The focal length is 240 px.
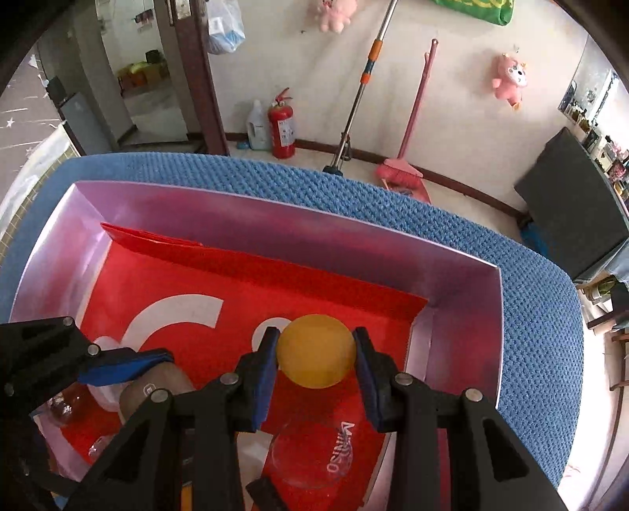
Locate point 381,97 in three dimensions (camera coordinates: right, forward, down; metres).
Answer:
(0.303, 0.858, -0.800)

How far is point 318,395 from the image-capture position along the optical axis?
0.13 meters

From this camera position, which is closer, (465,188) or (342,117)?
(342,117)

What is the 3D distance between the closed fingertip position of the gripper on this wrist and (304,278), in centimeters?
3.4

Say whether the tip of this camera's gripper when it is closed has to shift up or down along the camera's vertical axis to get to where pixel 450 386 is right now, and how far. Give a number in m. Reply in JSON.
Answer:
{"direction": "down", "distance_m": 0.021}

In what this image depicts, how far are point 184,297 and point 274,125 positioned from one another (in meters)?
1.17

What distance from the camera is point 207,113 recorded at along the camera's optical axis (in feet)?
1.66

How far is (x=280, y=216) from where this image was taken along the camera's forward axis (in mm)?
105

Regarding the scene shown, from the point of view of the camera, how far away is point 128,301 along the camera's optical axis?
0.480 feet

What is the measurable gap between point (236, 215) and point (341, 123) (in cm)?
121.8

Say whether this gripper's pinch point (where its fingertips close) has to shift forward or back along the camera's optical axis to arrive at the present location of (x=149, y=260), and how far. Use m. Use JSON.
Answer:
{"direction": "forward", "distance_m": 0.030}

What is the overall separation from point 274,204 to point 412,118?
3.325 ft

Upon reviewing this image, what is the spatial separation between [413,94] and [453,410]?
117.3 centimetres

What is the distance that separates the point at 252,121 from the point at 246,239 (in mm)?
1266

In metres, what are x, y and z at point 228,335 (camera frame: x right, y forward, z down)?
(-0.054, 0.141, 0.040)

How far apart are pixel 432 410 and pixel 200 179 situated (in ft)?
0.80

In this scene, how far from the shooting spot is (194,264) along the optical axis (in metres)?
0.15

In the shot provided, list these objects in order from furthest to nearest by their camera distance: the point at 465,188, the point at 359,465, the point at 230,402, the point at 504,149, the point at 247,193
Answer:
the point at 465,188 → the point at 504,149 → the point at 247,193 → the point at 359,465 → the point at 230,402

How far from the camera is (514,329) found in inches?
5.80

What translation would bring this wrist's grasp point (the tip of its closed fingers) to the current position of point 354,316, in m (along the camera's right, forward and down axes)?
(0.023, 0.013, -0.010)

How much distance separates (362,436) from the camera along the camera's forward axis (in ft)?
0.38

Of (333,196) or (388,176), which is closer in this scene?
(333,196)

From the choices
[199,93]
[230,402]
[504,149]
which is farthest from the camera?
[504,149]

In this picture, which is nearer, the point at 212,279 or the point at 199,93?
the point at 212,279

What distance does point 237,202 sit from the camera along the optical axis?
0.340 ft

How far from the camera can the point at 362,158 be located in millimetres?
1225

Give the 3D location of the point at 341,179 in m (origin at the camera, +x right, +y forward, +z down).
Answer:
(0.023, 0.202, -0.083)
